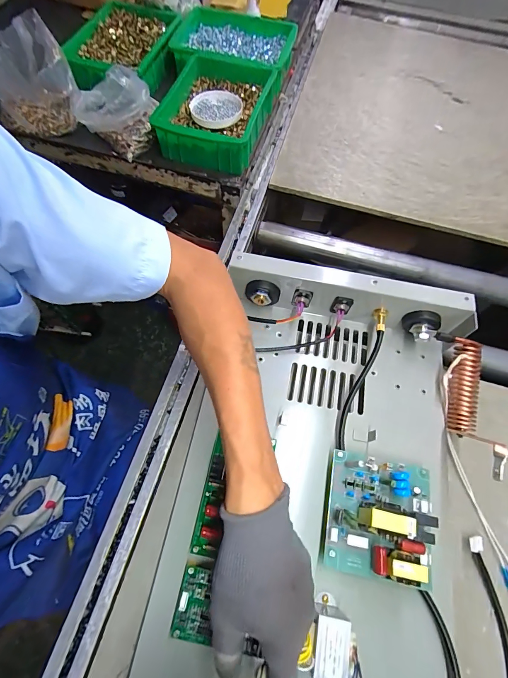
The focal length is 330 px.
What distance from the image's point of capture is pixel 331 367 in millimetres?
465

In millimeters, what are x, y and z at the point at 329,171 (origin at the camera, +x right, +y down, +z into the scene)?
(148, -329, 652)

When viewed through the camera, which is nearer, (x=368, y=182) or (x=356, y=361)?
(x=356, y=361)

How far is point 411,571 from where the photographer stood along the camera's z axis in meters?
0.32

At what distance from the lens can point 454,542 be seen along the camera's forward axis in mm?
399

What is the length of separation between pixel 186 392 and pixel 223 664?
0.29 m

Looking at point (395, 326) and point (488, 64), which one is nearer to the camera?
point (395, 326)

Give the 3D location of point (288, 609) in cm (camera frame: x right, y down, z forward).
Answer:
(2.5, 20.1, 24.7)

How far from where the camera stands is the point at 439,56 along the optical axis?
0.84 m

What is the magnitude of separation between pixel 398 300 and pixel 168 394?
33.6 centimetres

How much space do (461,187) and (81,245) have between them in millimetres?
703

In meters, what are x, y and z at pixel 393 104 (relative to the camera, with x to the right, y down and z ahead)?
(0.314, -0.527, 0.747)

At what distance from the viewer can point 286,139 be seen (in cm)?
68.9

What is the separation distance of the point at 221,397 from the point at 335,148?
0.62m

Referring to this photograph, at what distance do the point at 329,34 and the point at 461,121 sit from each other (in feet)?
1.40

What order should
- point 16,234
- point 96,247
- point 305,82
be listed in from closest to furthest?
1. point 16,234
2. point 96,247
3. point 305,82

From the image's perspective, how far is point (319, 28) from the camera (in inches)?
34.34

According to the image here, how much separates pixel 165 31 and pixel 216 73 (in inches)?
6.73

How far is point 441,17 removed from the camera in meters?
0.91

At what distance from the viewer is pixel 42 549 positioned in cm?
42.0

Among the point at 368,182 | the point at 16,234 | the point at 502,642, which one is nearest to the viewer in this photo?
the point at 16,234

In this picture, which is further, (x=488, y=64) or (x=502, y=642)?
(x=488, y=64)

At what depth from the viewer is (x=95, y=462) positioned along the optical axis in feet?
1.59
